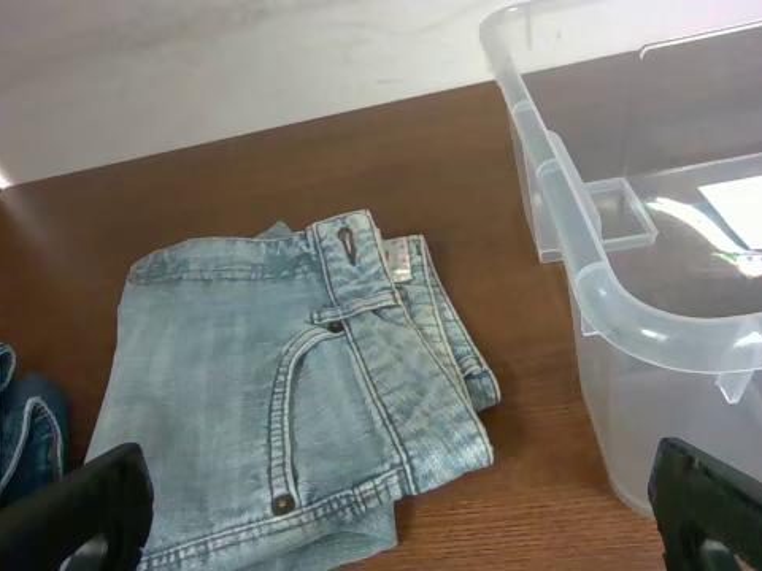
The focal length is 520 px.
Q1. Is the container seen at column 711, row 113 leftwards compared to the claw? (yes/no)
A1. No.

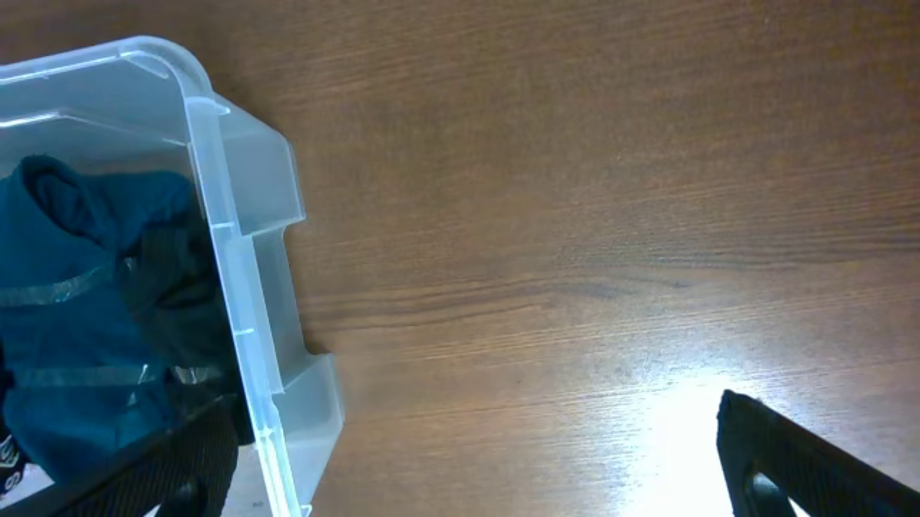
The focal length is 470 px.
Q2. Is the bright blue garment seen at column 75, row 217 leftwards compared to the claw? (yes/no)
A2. Yes.

